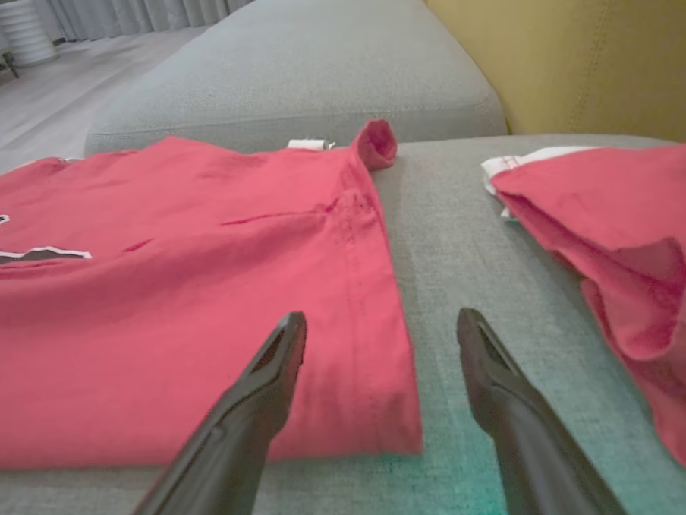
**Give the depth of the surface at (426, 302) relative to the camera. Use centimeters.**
14.4 cm.

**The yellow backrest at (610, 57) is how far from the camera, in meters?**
0.344 m.

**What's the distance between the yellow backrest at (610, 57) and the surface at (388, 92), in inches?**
9.0 in.

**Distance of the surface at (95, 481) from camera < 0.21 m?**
Yes.

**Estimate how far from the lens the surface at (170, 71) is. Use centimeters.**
57.0 cm.

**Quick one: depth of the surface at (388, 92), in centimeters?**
45.9 cm.

